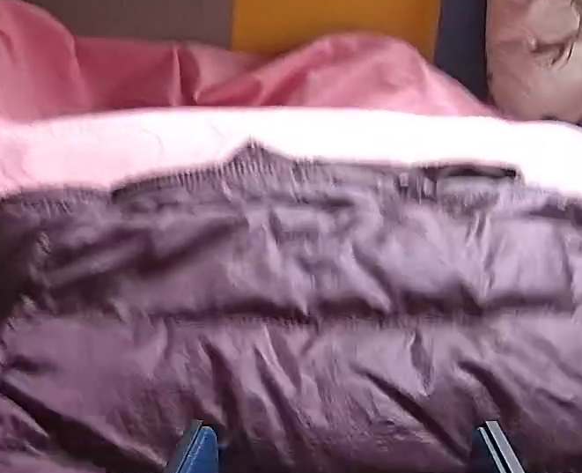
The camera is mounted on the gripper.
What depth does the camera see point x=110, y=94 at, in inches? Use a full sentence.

The camera sees point x=110, y=94 at a depth of 33.3 in.

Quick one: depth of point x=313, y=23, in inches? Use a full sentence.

Point x=313, y=23 sits 36.1 in from the camera.

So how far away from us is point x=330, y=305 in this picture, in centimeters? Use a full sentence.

Point x=330, y=305 lies at roughly 15.6 cm from the camera.

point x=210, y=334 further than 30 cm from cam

No.

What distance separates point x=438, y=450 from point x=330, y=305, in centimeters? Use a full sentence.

Taking depth into account, point x=438, y=450 and point x=330, y=305 are 5.3 cm apart.

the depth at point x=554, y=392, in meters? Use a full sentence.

Measured from the camera, point x=554, y=392 is 0.132 m away.

